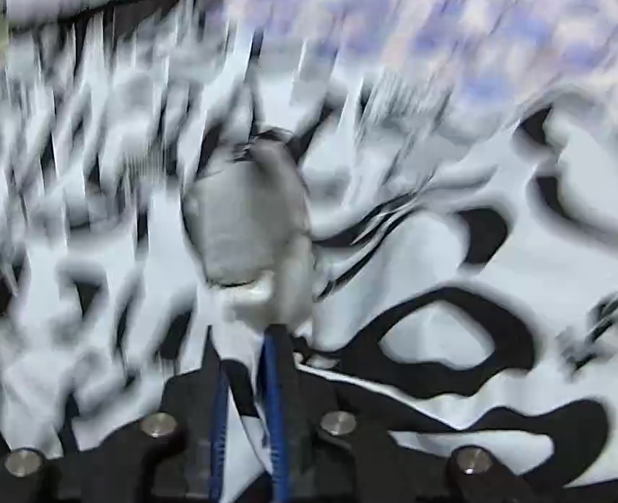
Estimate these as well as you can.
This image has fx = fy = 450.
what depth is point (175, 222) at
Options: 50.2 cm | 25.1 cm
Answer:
25.1 cm
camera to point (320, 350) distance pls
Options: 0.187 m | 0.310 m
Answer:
0.187 m
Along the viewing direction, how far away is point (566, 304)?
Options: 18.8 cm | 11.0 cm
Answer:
18.8 cm
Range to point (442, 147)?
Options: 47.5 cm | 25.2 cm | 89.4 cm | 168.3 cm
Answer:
25.2 cm
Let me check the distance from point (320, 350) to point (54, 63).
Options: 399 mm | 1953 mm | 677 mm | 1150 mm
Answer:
399 mm
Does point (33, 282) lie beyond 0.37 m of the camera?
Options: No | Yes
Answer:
No
